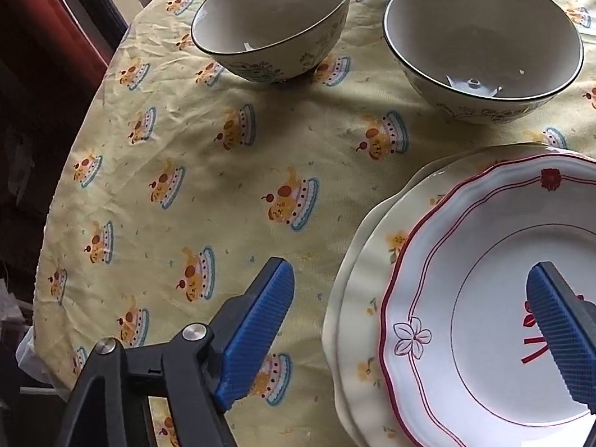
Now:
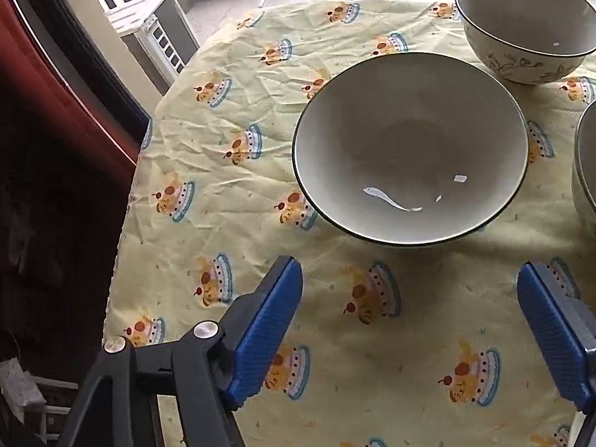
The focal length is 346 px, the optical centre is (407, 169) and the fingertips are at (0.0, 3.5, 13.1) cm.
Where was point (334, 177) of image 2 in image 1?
[223, 35]
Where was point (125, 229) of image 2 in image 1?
[95, 98]
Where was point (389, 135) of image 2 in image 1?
[276, 14]
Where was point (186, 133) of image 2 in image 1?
[153, 32]
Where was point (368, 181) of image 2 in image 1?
[245, 39]
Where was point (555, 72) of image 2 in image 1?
out of view
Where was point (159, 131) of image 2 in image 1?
[134, 31]
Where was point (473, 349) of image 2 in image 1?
[298, 176]
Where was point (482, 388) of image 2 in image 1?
[297, 212]
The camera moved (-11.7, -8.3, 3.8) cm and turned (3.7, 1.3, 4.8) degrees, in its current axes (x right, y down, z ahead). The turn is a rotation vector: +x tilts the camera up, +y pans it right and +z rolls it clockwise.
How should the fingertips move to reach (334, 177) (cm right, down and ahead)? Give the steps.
Match in image 1: (223, 35)
Lens distortion: too large to triangulate
Estimated depth ≈ 19.3 cm
Right of the camera = (x - centre x) × depth / focal length = (334 - 407) × 19.3 / 346 = -4.1 cm
Down from the camera = (y - centre y) × depth / focal length = (177 - 169) × 19.3 / 346 = 0.4 cm
Offset = (right, down, depth) - fingertips = (-4.1, 0.4, 19.3) - (0.0, 3.5, 13.1) = (-4.1, -3.1, 6.2) cm
Between the fingers? no
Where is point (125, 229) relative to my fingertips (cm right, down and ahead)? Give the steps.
Match in image 1: (95, 98)
Lens distortion: too large to triangulate
Estimated depth ≈ 21.1 cm
Right of the camera ≈ -23.2 cm
Down from the camera ≈ 5.0 cm
Offset = (right, down, depth) - fingertips = (-23.2, 5.0, 21.1) - (0.0, 3.5, 13.1) = (-23.2, 1.5, 8.0) cm
Between the fingers? no
